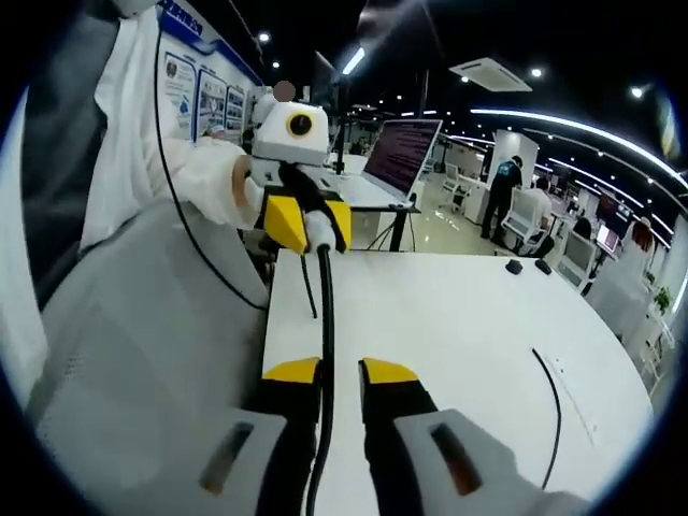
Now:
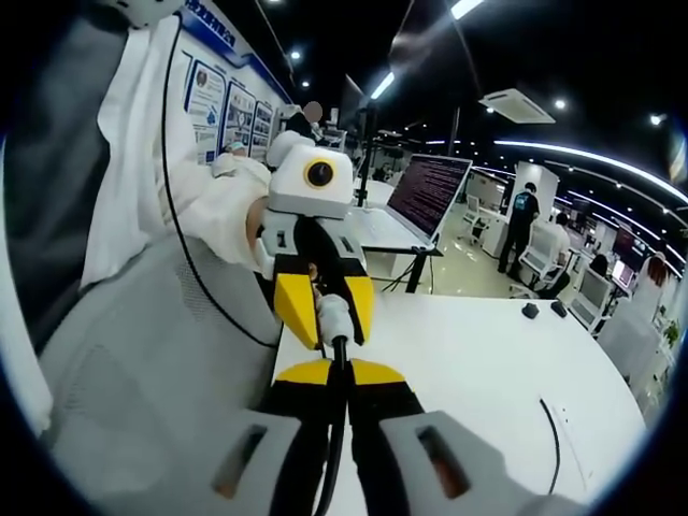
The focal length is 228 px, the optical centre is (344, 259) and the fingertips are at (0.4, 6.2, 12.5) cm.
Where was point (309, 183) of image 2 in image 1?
[290, 132]
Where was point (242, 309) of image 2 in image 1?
[232, 271]
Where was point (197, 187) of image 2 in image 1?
[183, 156]
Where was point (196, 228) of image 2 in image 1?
[184, 191]
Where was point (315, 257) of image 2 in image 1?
[298, 189]
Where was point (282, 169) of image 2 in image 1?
[266, 122]
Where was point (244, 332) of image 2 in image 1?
[236, 292]
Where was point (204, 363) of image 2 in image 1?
[199, 322]
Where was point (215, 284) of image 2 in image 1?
[205, 245]
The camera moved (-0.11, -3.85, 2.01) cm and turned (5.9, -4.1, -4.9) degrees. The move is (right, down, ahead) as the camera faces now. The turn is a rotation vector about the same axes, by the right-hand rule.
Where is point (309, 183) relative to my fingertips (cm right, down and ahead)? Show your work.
Match in image 1: (290, 132)
Lens distortion: too large to triangulate
Depth by eye ≈ 18.2 cm
Right of the camera ≈ -3.0 cm
Down from the camera ≈ -6.4 cm
From the fingertips = (right, down, depth) - fingertips = (-3.0, -6.4, 18.2) - (0.4, 6.2, 12.5) = (-3.4, -12.6, 5.7) cm
Would closing now pinch that exact spot? no
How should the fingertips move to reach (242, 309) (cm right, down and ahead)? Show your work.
Match in image 1: (232, 271)
Lens distortion: too large to triangulate
Depth by eye ≈ 31.3 cm
Right of the camera ≈ -15.3 cm
Down from the camera ≈ 7.4 cm
From the fingertips = (right, down, depth) - fingertips = (-15.3, 7.4, 31.3) - (0.4, 6.2, 12.5) = (-15.7, 1.2, 18.8) cm
Would closing now pinch that exact spot? no
